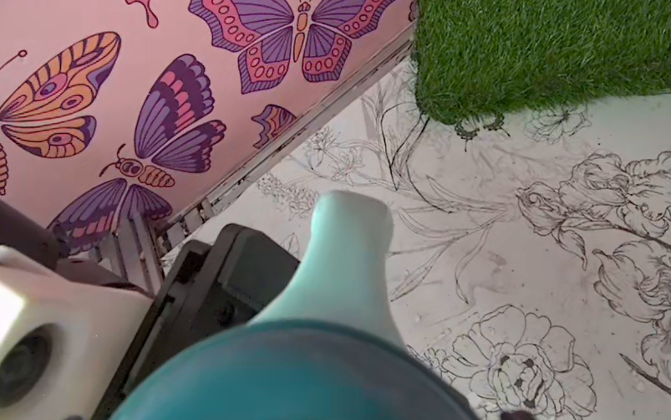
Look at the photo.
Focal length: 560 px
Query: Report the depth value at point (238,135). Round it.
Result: 78 centimetres
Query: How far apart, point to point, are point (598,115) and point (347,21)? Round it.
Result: 34 centimetres
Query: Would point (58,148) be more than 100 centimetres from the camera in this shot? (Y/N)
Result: N
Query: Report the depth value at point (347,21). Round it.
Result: 75 centimetres
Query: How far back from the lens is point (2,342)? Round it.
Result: 12 centimetres
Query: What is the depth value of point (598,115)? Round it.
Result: 56 centimetres
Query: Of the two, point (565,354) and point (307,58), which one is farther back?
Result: Point (307,58)
